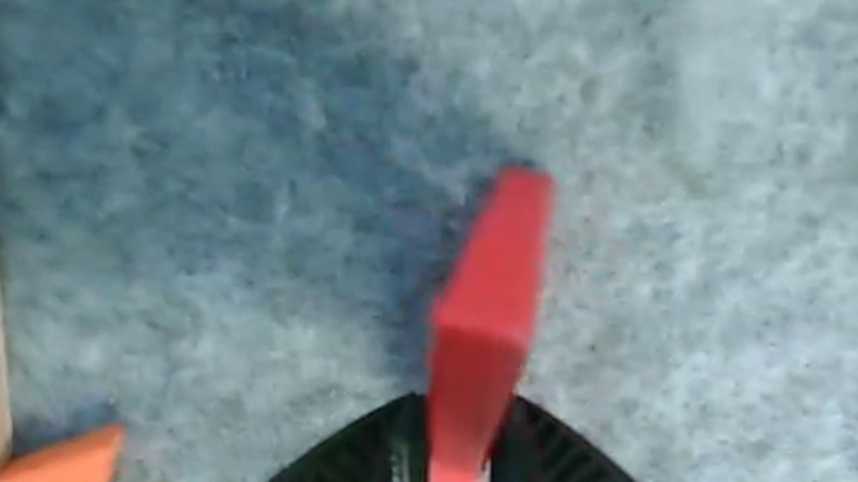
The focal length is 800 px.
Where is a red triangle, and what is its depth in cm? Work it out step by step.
Location: (486, 331)
Edges: (433, 333), (529, 349)
Size in the image = √((529 − 433)² + (349 − 333)²) = 97 px
True size ≈ 1.2 cm
Distance = focal length × true size ÷ size in the image = 800 × 1.2 ÷ 97 = 9.9 cm
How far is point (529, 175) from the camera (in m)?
0.128
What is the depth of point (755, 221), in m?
0.132
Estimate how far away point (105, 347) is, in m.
0.143
